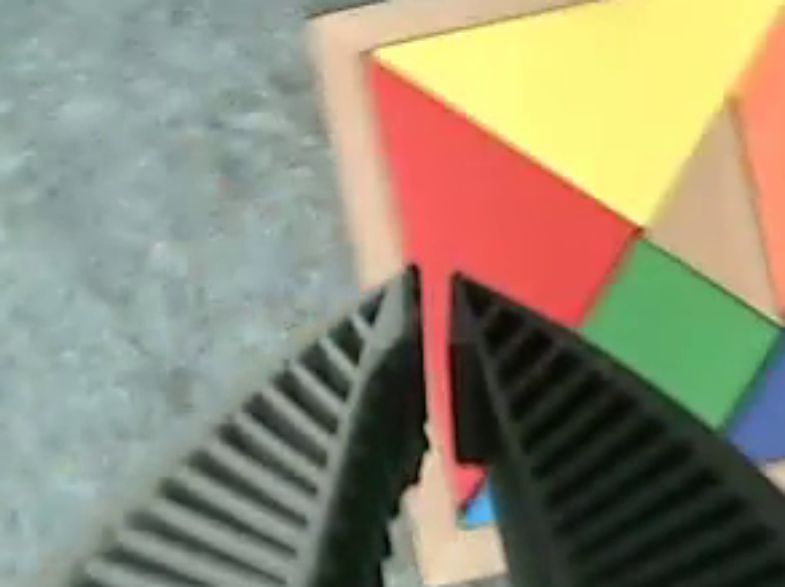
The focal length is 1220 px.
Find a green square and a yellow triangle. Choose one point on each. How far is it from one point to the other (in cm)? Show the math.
Green square: pixel (679, 325), depth: about 24.3 cm
Yellow triangle: pixel (590, 79), depth: about 24.1 cm
Difference across the image: about 5.2 cm
Depth difference = 24.3 - 24.1 = 0.2 cm
Total distance = sqrt(difference across the image^2 + depth difference^2) = sqrt(5.2^2 + 0.2^2) = 5.2 cm
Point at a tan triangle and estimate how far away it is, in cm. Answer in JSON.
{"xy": [719, 231], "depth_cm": 24.3}
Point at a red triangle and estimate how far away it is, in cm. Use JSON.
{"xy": [472, 226], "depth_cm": 24.0}
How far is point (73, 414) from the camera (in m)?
0.248
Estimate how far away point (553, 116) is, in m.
0.240
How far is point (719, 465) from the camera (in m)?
0.096
